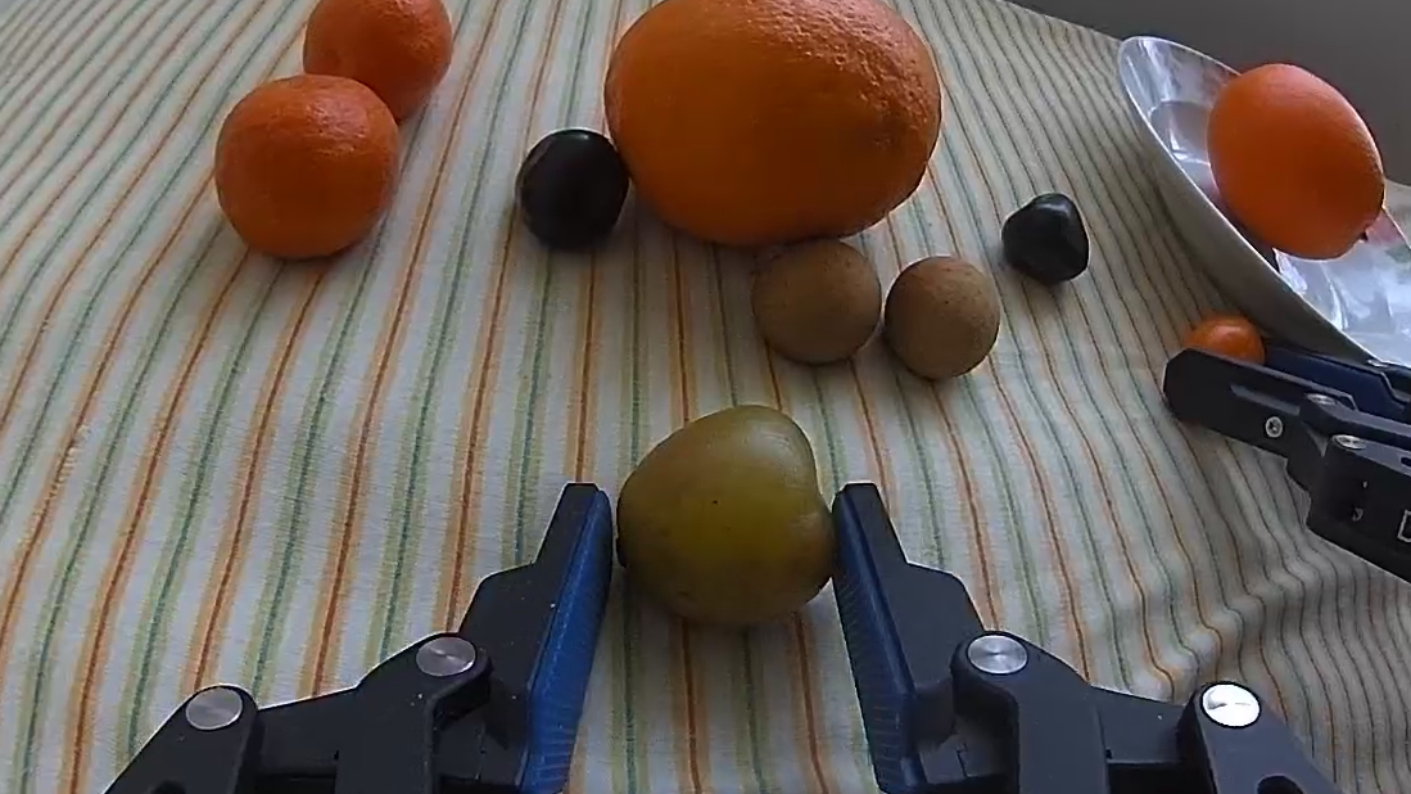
Operator: Is the yellow-green fruit at (726,536) more than 50 millimeters wide, edge to edge? Return JSON.
Robot: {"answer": false}
Operator: I'm wondering how far the yellow-green fruit at (726,536) is from the striped cloth at (91,536). Measure in mm. Roughly is fine. Return JSON.
Robot: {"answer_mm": 104}
Operator: Tell me the distance from the viewpoint to the yellow-green fruit at (726,536). Measure in mm. Roughly is fine. Return JSON.
Robot: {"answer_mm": 105}
